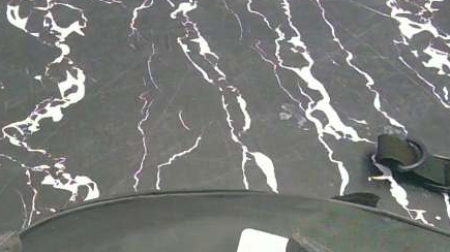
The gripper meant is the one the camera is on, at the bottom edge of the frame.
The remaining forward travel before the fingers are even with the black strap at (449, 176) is 86 mm.
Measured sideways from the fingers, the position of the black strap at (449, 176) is 166 mm right.
